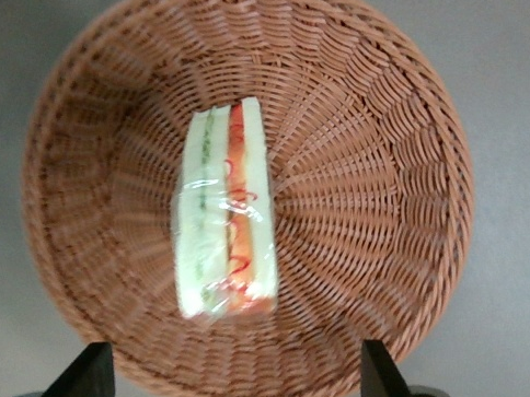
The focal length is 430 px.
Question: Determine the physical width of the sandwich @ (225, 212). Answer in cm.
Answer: 5.8 centimeters

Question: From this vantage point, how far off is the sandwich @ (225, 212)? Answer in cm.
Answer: 23.8 centimeters

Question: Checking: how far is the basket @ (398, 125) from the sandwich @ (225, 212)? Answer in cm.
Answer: 13.2 centimeters

